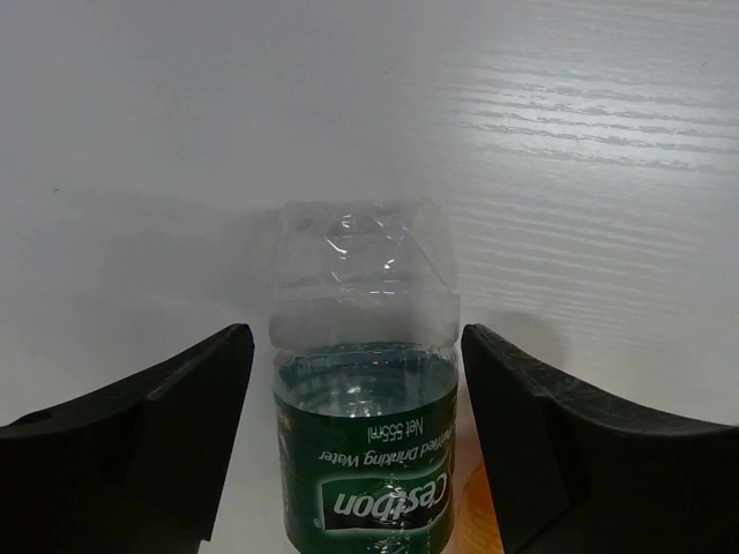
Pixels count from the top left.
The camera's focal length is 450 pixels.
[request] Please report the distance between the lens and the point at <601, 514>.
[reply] 2.5 in.
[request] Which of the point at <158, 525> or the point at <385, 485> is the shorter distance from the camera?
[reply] The point at <158, 525>.
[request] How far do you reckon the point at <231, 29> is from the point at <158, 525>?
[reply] 6.4 in.
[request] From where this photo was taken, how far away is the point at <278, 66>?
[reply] 6.6 in.
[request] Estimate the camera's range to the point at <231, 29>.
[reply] 6.5 in.
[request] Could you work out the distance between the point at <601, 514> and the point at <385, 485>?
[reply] 3.3 in.
